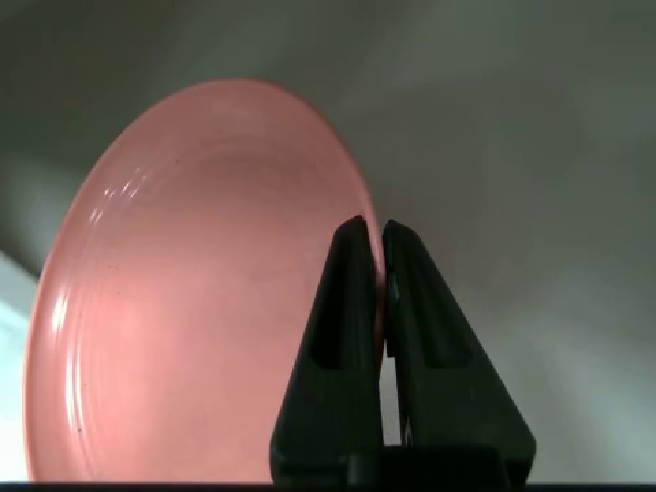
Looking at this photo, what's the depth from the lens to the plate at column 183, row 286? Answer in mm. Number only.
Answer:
175
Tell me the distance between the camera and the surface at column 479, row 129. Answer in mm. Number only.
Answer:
262
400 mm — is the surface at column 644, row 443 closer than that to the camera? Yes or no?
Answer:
Yes.
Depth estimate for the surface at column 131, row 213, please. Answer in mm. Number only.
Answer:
185
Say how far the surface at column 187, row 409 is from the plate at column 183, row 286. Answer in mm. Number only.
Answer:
46
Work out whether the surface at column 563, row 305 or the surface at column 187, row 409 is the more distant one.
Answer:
surface at column 563, row 305
